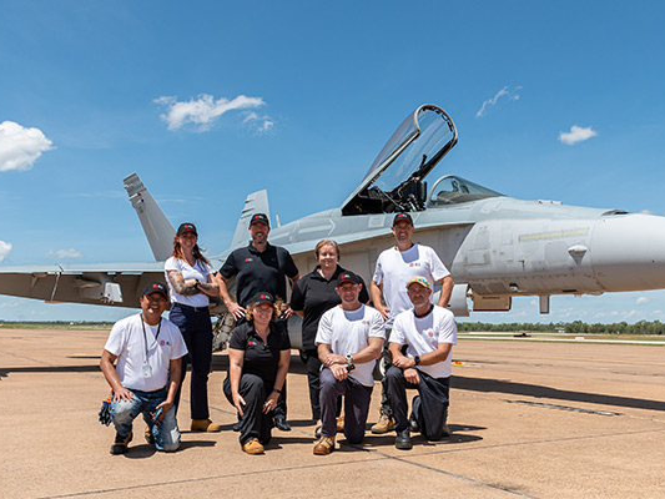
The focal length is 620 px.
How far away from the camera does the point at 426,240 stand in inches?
342

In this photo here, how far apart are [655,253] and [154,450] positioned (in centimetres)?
518

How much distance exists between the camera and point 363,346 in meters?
4.78

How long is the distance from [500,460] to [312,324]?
204cm

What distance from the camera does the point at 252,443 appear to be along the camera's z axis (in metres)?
4.38

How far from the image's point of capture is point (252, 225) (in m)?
5.80

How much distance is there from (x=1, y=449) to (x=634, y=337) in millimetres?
46706

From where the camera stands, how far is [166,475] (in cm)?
379

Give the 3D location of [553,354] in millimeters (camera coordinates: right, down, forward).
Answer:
(6937, 3314, 19111)

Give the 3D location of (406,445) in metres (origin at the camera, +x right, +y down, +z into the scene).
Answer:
(0.53, 1.42, 4.45)

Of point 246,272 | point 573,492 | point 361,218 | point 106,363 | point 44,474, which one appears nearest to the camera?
point 573,492

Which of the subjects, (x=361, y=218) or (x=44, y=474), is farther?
(x=361, y=218)

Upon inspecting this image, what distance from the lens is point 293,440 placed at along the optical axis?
16.1 feet

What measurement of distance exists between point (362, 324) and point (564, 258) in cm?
342

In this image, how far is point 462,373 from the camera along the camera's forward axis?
36.4ft

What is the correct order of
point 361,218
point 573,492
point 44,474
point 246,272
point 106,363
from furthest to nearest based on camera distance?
point 361,218 → point 246,272 → point 106,363 → point 44,474 → point 573,492

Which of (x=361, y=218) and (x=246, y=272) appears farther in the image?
(x=361, y=218)

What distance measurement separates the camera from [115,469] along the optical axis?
3.96 m

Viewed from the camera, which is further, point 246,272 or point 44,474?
point 246,272

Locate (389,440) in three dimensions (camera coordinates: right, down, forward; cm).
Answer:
(45, 151, 487)

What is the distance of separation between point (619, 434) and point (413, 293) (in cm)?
205

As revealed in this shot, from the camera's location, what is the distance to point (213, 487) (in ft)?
11.4

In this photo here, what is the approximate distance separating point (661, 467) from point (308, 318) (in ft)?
9.58
